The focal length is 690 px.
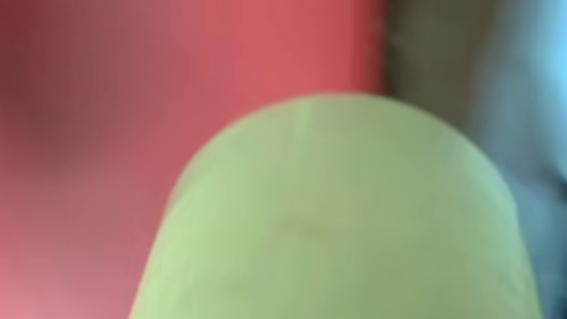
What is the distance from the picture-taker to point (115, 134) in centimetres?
32.1

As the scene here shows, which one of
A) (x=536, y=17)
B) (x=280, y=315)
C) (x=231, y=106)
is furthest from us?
(x=231, y=106)

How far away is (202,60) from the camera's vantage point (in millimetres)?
308

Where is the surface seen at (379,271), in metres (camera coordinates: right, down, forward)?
(0.012, 0.014, 0.084)

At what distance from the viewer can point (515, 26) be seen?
28.4 centimetres

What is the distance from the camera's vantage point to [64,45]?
1.037ft

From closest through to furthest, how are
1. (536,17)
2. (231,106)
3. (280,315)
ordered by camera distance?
1. (280,315)
2. (536,17)
3. (231,106)

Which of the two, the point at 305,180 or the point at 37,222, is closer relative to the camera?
the point at 305,180

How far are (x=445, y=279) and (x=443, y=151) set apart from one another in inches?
1.11

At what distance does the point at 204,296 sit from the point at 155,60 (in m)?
0.237

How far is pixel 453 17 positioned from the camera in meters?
0.288

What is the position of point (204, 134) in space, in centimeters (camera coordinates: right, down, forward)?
(-3.5, -1.1, 31.4)

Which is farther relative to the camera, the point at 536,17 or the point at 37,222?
the point at 37,222

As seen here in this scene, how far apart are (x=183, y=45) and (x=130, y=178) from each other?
0.067 meters

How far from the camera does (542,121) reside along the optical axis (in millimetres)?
289

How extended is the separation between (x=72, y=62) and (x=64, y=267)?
0.100 meters

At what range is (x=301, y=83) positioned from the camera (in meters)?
0.302

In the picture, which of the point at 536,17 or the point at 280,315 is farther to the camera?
the point at 536,17

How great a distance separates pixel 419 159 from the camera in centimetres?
10.5

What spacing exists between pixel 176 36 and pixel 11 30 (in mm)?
75

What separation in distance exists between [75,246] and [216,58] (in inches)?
4.58

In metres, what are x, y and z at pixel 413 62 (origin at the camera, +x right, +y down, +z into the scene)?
(0.056, -0.041, 0.293)

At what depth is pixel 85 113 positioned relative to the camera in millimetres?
321
